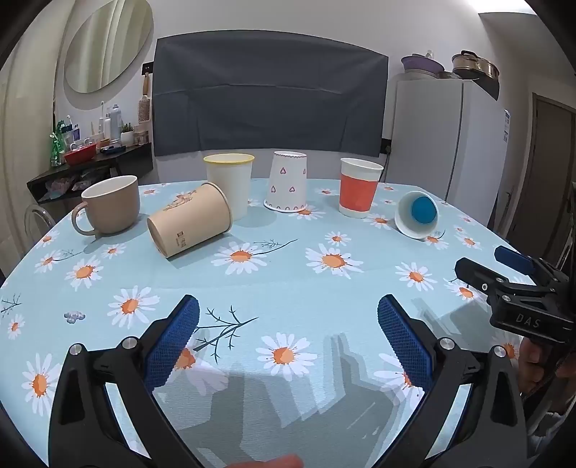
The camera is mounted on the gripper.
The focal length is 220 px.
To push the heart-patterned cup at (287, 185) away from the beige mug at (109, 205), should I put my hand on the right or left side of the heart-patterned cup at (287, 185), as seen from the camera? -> left
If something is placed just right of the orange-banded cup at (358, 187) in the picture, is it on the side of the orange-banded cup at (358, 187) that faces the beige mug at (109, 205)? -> no
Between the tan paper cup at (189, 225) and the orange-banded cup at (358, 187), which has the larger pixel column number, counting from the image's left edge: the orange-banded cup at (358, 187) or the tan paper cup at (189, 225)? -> the orange-banded cup
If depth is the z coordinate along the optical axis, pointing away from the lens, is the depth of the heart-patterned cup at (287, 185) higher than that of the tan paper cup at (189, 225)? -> yes
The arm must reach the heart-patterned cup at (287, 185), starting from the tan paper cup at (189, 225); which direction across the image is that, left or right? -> right
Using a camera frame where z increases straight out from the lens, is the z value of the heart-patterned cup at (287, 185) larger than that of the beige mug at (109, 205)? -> yes
